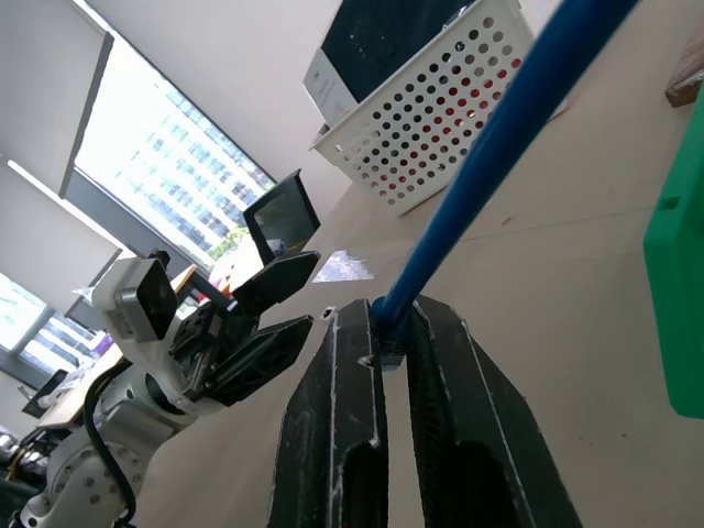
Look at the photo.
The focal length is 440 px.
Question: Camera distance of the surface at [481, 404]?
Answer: 6.3 centimetres

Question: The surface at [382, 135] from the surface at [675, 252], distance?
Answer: 39.3 centimetres

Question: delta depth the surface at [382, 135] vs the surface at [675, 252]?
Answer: 36.1 centimetres

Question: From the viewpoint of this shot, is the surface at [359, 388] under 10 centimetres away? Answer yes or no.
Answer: Yes

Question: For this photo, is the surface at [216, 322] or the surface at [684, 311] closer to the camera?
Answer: The surface at [684, 311]

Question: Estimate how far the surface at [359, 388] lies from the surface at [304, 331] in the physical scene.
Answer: 19.9 centimetres

